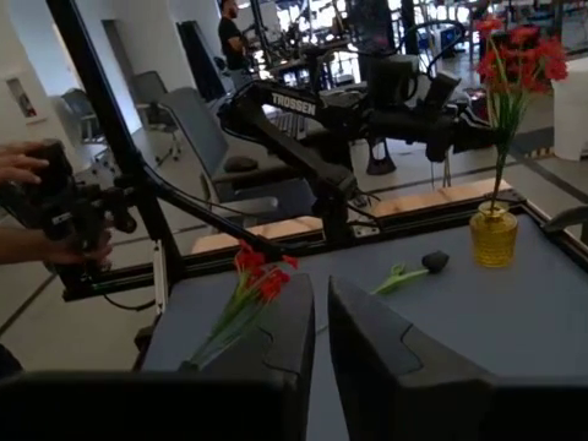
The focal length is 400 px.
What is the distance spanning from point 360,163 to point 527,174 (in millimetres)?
1270

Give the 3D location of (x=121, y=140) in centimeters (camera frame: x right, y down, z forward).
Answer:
(-32.0, -14.9, 72.9)

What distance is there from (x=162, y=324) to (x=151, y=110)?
472.9 centimetres

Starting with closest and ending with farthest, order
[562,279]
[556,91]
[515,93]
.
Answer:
[515,93] < [562,279] < [556,91]

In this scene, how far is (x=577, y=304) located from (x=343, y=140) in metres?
0.445

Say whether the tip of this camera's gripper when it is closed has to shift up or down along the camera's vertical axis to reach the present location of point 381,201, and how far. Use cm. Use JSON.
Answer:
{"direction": "up", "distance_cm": 6.5}

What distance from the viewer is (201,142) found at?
153.7cm

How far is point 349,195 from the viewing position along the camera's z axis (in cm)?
77.7

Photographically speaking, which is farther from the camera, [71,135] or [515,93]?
[71,135]

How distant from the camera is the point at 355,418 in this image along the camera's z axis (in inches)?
3.35

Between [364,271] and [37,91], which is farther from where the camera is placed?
[37,91]

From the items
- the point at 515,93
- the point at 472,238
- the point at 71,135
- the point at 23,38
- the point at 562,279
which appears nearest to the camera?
the point at 515,93

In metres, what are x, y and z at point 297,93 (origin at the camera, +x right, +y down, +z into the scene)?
(0.005, -0.229, 0.721)

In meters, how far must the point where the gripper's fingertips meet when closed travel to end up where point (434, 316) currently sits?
0.558

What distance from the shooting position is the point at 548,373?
48.9 cm

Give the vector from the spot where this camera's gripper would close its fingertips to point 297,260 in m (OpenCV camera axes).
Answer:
(-0.002, 0.063, 0.718)

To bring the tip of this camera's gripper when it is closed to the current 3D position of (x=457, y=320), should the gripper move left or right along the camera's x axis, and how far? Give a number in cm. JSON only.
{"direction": "right", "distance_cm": 23.5}

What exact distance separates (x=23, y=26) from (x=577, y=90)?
5427 millimetres

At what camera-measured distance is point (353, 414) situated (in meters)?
0.086

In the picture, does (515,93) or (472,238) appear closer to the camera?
(515,93)

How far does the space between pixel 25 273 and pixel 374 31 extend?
3.099 m

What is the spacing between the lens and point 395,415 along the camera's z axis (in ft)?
0.207

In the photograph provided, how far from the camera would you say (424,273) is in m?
0.702

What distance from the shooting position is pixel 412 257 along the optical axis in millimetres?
756

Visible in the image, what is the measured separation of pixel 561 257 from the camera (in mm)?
666

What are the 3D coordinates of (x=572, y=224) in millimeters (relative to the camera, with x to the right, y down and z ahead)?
(485, 7, 699)

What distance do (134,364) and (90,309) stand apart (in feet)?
6.522
